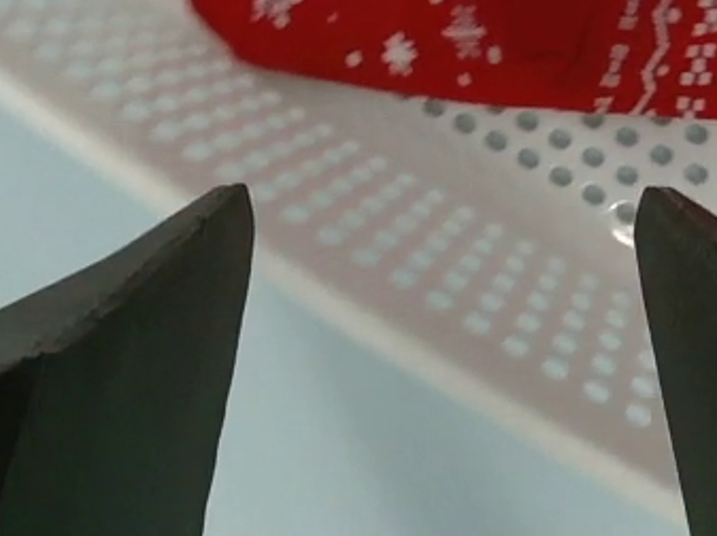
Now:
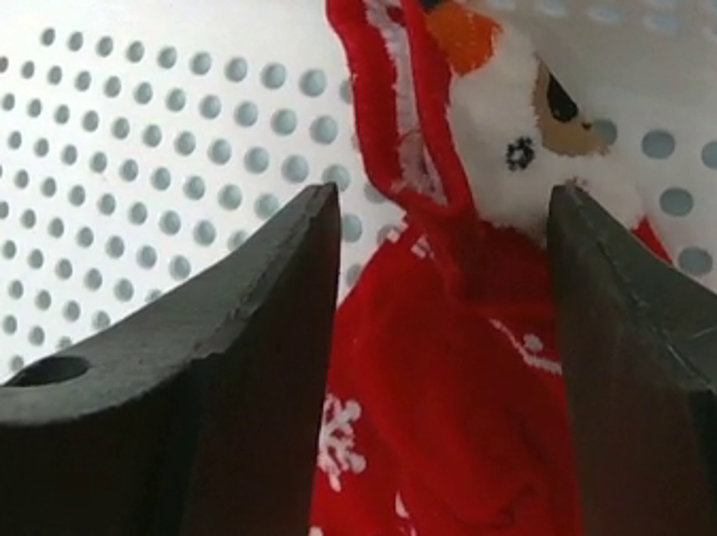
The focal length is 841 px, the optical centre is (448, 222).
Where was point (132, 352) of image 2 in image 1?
on the gripper
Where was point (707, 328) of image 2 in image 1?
on the gripper
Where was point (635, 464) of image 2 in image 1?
on the gripper
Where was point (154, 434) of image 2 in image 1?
on the gripper
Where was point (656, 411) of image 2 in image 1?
on the gripper
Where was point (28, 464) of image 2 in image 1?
on the gripper
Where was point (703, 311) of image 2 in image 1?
on the gripper
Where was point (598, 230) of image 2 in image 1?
on the gripper
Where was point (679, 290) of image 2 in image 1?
on the gripper
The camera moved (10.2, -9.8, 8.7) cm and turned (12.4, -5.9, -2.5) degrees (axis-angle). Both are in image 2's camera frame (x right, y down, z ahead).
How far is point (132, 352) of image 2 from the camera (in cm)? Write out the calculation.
Match in image 1: it moves with the camera, so can't triangulate
Estimated depth ~ 7.8 cm
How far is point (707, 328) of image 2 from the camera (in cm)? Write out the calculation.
Match in image 1: it moves with the camera, so can't triangulate
Estimated depth ~ 8.5 cm
